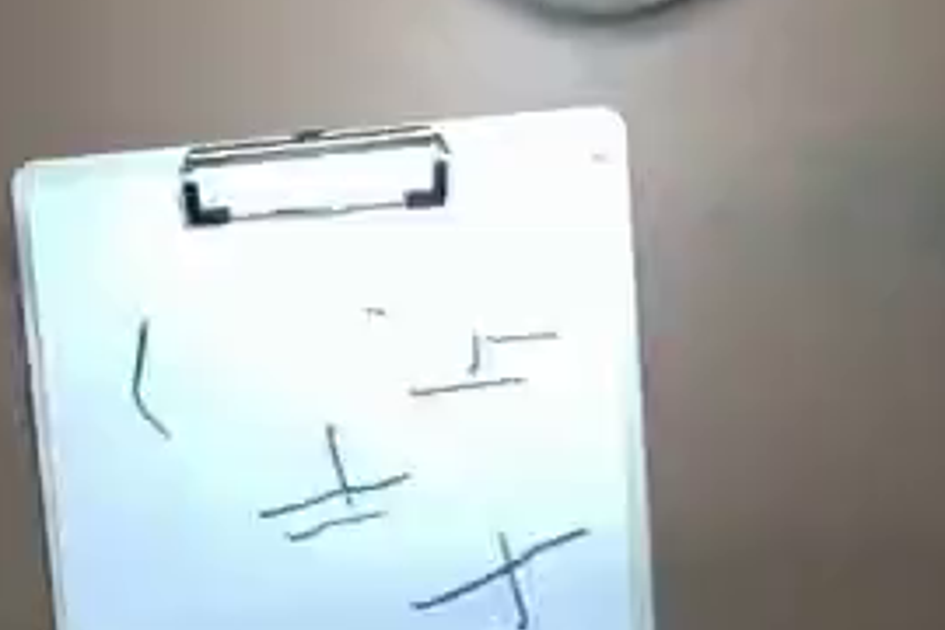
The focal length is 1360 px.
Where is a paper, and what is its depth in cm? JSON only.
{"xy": [348, 519], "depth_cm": 49.9}
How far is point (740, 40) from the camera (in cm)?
47.2
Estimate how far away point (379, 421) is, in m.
0.494
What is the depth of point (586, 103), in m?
0.478
